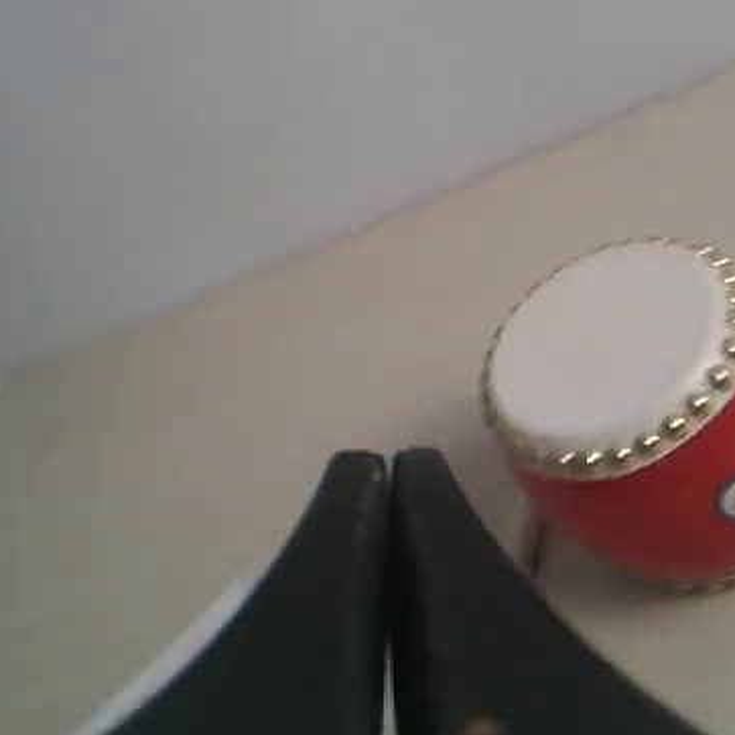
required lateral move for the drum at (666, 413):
right
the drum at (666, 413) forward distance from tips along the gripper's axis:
22 centimetres
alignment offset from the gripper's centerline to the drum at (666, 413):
10 centimetres right; 11 centimetres down
